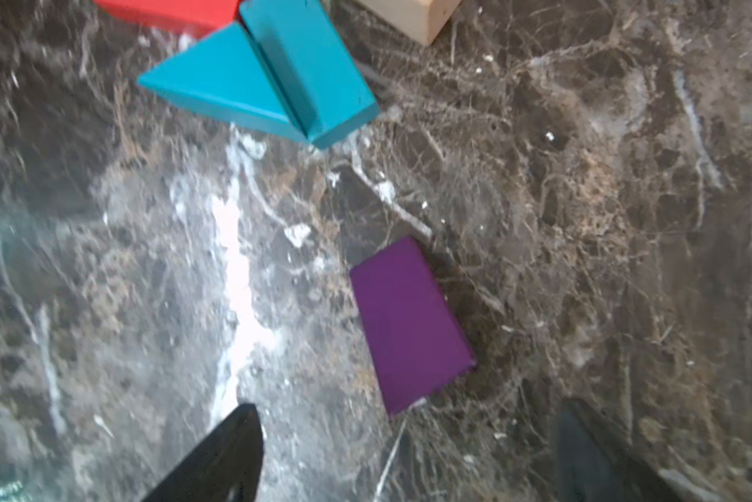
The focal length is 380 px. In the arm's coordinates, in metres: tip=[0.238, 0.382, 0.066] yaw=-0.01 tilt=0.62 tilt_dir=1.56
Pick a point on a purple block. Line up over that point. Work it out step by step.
Purple block: pixel (409, 323)
Where the gripper would land: (412, 405)
Gap right in the picture ≈ 0.000 m
Gap up in the picture ≈ 0.019 m
Picture right, in the arm's axes = (cos(yaw), sin(yaw)) = (cos(-0.01), sin(-0.01)) = (1.000, -0.010)
Picture up, in the arm's axes = (-sin(yaw), cos(yaw)) = (0.010, 1.000)
Move = gap right × picture right + gap up × picture up = 0.000 × (1.000, -0.010) + 0.019 × (0.010, 1.000) = (0.000, 0.019) m
New position = tip + move = (0.238, 0.382) + (0.000, 0.019) = (0.238, 0.401) m
Distance to move = √(0.000² + 0.019²) = 0.019 m
Already lined up (within 0.02 m)? 0.019 < 0.02, so yes
